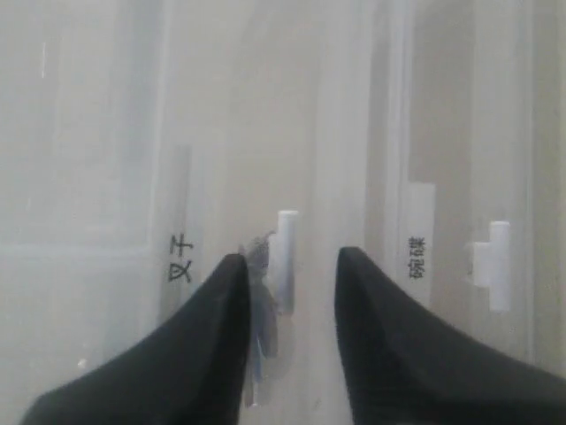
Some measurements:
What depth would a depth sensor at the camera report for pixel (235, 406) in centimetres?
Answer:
9.6 cm
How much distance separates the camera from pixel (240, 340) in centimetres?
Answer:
10.3 cm
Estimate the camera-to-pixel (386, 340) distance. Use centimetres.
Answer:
7.4 cm
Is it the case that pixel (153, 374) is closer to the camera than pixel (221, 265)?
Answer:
yep
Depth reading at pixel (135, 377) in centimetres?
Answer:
6.2 cm
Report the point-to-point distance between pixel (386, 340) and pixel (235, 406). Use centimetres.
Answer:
4.2 cm
